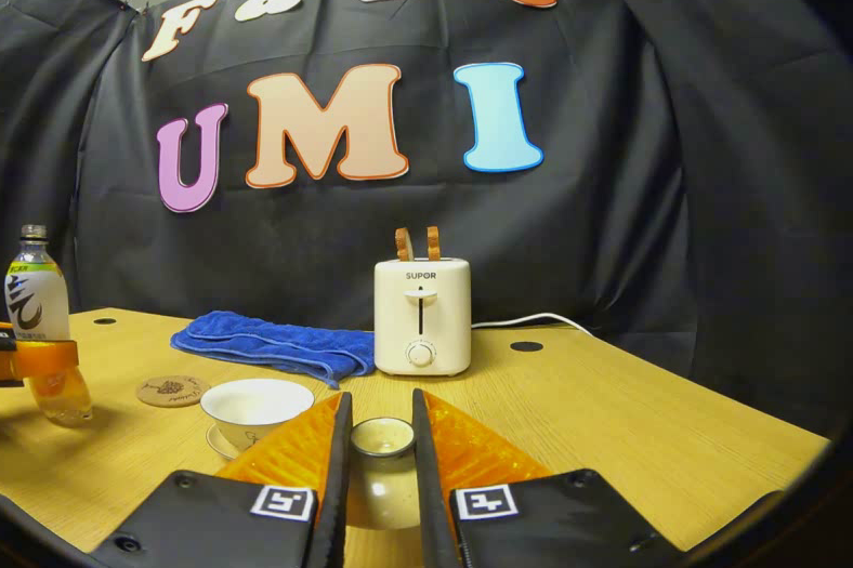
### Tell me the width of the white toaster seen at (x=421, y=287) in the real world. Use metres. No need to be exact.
0.13

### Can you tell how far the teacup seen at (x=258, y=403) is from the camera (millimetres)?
257

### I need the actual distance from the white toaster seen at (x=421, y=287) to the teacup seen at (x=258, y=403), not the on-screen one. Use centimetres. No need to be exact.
26

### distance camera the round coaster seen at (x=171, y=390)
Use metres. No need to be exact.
0.34

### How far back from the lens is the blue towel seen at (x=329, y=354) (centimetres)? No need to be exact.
47

